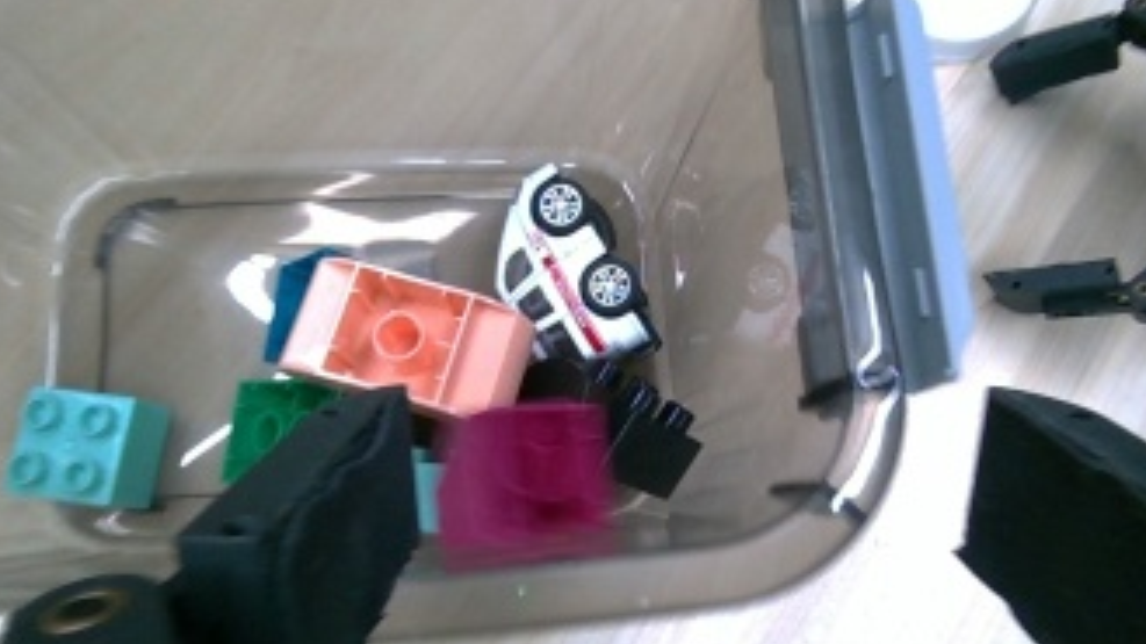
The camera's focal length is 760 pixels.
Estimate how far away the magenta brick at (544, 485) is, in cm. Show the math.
Actual size ≈ 4.5 cm
Edge pixels: (440, 485), (611, 485)
Size in pixels = 611 - 440 = 171 px
Depth = focal length * actual size / size in pixels = 760 * 4.5 / 171 = 20.0 cm
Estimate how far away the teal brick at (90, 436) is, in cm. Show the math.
Actual size ≈ 3.1 cm
Edge pixels: (77, 502), (99, 393)
Size in pixels = sqrt((99 - 77)^2 + (502 - 393)^2) = 111 px
Depth = focal length * actual size / size in pixels = 760 * 3.1 / 111 = 21.2 cm
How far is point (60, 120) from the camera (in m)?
0.255
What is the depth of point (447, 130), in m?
0.270
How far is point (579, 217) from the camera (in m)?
0.220
